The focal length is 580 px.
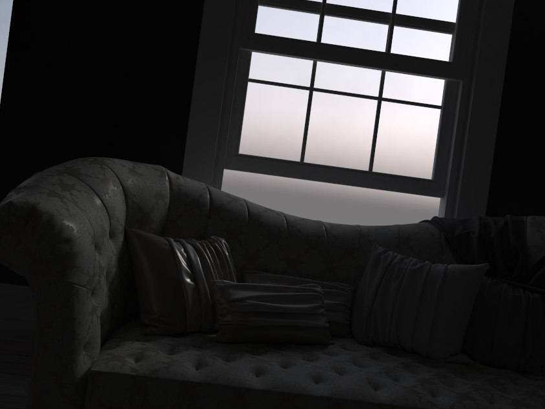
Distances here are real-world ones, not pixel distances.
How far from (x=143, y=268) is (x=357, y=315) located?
3.37 feet

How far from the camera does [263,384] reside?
1.94m

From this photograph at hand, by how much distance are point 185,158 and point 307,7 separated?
1162mm

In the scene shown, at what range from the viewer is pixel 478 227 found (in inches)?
116

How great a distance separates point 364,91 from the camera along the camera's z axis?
3549 mm

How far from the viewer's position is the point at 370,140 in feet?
11.7

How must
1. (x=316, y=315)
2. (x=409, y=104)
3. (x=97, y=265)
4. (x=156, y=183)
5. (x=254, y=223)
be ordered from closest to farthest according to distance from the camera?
(x=97, y=265) → (x=316, y=315) → (x=156, y=183) → (x=254, y=223) → (x=409, y=104)

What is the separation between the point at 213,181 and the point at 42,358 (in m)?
1.76

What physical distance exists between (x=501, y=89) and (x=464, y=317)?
64.0 inches

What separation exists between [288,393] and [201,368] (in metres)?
0.32

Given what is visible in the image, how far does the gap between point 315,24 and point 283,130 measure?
0.66 metres

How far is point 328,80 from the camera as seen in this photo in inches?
139

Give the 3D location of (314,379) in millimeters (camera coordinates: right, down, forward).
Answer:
(148, 620, 2055)

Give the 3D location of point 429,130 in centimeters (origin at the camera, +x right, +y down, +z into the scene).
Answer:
(97, -46, 360)

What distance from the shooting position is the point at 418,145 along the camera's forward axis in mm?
3593

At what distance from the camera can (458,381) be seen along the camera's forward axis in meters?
2.23

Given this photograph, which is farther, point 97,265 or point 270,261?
point 270,261

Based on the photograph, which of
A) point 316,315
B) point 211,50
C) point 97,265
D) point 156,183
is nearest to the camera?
point 97,265

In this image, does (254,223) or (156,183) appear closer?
(156,183)

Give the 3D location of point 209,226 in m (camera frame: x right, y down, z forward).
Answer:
(-0.31, 0.11, 2.79)

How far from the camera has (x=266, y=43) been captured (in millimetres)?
3401

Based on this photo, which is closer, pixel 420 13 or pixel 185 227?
pixel 185 227

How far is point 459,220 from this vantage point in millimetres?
3062
